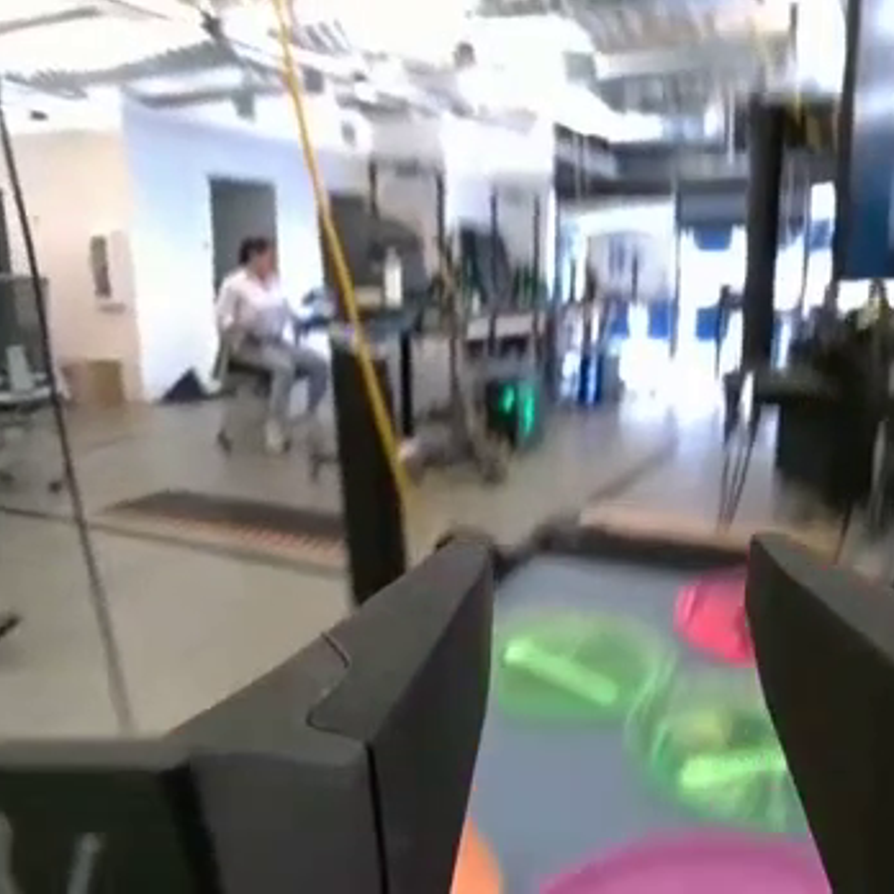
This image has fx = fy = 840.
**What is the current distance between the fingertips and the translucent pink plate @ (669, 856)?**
approx. 31.7 centimeters

